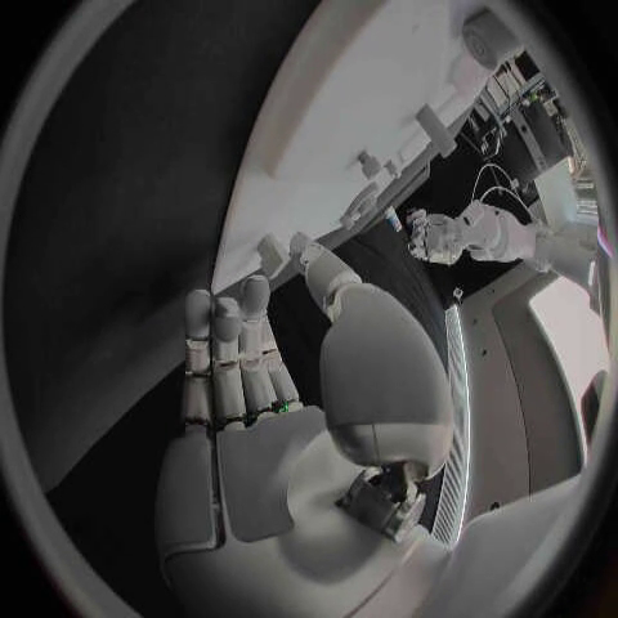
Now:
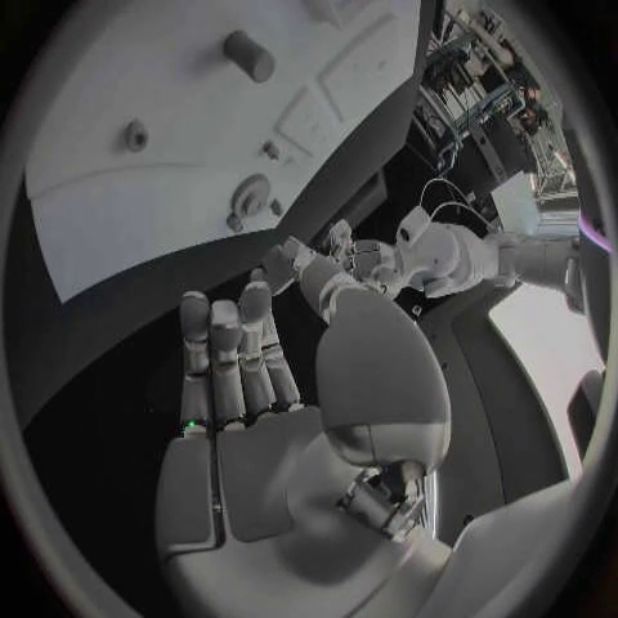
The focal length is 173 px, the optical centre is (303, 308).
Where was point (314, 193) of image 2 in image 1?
[389, 188]
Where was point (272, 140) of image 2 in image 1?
[392, 160]
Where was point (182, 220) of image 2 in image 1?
[323, 220]
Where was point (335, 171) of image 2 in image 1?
[407, 170]
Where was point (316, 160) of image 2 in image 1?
[403, 166]
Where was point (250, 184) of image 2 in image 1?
[370, 192]
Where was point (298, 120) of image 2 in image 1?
[412, 147]
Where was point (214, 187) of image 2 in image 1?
[351, 194]
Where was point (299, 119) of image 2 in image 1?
[413, 146]
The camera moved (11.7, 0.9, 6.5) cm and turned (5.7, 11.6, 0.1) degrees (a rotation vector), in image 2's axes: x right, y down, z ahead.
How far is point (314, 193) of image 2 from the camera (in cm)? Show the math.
In image 1: (389, 188)
Lens distortion: too large to triangulate
Depth ≈ 39.1 cm
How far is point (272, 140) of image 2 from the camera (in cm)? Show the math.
In image 1: (392, 160)
Lens distortion: too large to triangulate
Depth ≈ 16.1 cm
